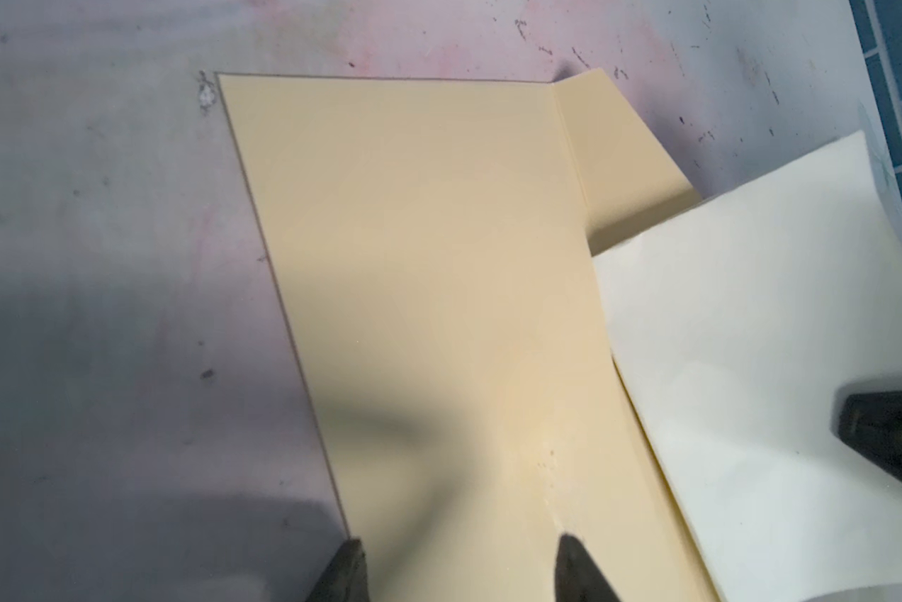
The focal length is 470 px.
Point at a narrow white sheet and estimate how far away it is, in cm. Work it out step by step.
Pixel: (769, 301)
Edges: (719, 197), (892, 582)
Size in pixels = sqrt((892 - 719)^2 + (582 - 197)^2) = 422 px
Real size: about 12.8 cm
Distance = focal length * real size / size in pixels = 470 * 12.8 / 422 = 14.3 cm
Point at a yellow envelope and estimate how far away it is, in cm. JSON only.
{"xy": [434, 195], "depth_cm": 12.8}
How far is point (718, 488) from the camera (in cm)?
16.0
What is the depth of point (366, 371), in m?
0.108
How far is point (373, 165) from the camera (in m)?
0.119
